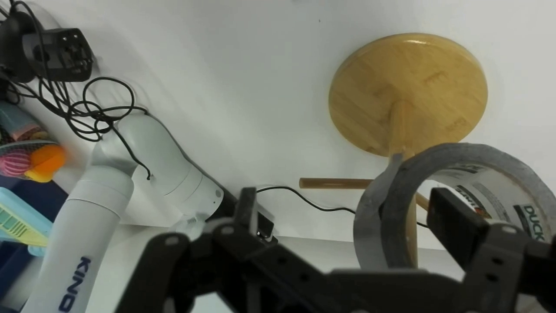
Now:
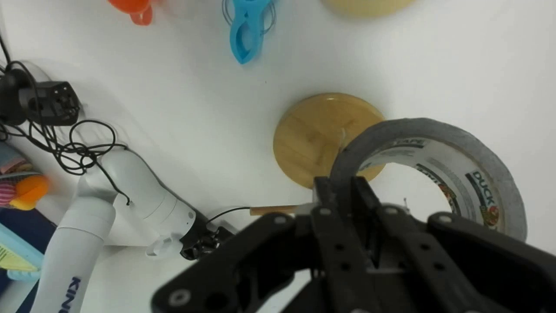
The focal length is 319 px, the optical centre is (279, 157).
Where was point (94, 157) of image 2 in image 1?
[111, 122]
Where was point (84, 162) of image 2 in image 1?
[99, 127]
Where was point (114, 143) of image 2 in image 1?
[133, 106]
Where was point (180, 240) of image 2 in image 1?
[206, 221]
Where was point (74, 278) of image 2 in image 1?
[83, 258]
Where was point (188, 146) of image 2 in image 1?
[217, 111]
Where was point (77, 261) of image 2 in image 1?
[88, 239]
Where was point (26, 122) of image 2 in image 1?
[35, 80]
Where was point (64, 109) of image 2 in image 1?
[74, 60]
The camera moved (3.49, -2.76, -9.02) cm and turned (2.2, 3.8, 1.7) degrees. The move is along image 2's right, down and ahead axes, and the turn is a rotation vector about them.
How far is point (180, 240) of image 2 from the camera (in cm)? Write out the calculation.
Match in image 1: (206, 221)
Lens distortion: small
Without the rotation = (206, 221) rotated by (-2.2, -3.8, -1.7) degrees = (185, 238)
Shift in x = 185 - 180 = 5 px, too small to triangulate
Estimated depth ≈ 62.5 cm
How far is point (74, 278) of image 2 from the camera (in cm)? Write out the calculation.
Match in image 1: (83, 258)
Lens distortion: small
Without the rotation = (83, 258) rotated by (-2.2, -3.8, -1.7) degrees = (53, 283)
Shift in x = 53 - 74 = -21 px
Pixels from centre = 53 - 279 = -226 px
Depth = (focal length × move right - pixels from centre × move ahead) / shift = (319 × 3.49 - (-226) × (-9.02)) / (-21) = (1113.31 - 2038.52) / (-21) = -925.21 / (-21) = 44.1 cm
